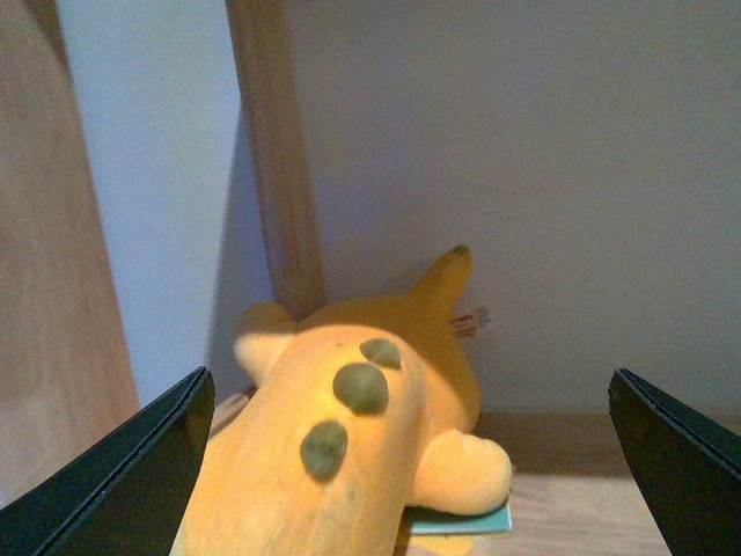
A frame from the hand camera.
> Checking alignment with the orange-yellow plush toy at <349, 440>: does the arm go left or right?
The answer is left.
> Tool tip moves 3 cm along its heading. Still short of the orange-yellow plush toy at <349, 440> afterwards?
Yes.
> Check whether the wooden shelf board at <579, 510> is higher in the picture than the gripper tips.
No.
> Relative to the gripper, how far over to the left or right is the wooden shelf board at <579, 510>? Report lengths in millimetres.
Roughly 112 mm to the right for the wooden shelf board at <579, 510>.
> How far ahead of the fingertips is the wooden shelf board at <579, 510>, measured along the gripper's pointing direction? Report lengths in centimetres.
Around 8.7 cm to go.
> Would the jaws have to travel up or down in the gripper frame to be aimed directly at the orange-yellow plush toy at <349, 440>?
To aim directly at the orange-yellow plush toy at <349, 440>, the end effector must shift, in its own frame, down.
